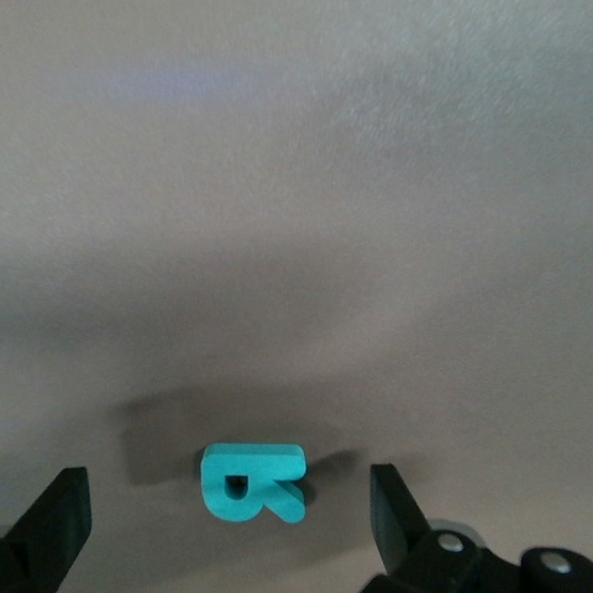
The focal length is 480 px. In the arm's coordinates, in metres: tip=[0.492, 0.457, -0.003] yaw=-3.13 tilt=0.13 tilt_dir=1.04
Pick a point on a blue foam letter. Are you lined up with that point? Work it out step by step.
Blue foam letter: at (263, 468)
Where the gripper would land: (230, 472)
Error right in the picture ≈ 0.012 m
Error up in the picture ≈ 0.006 m
Picture right, in the arm's axes = (cos(yaw), sin(yaw)) = (cos(-3.13), sin(-3.13)) = (-1.000, -0.012)
Picture up, in the arm's axes = (-sin(yaw), cos(yaw)) = (0.012, -1.000)
Move = error right * picture right + error up * picture up = 0.012 * (-1.000, -0.012) + 0.006 * (0.012, -1.000) = (-0.012, -0.006) m
Target = tip + move = (0.492, 0.457) + (-0.012, -0.006) = (0.480, 0.451) m
Distance to move = sqrt((-0.012)^2 + (-0.006)^2) = 0.013 m
Lined up (within 0.02 m)? 0.013 < 0.02, so yes
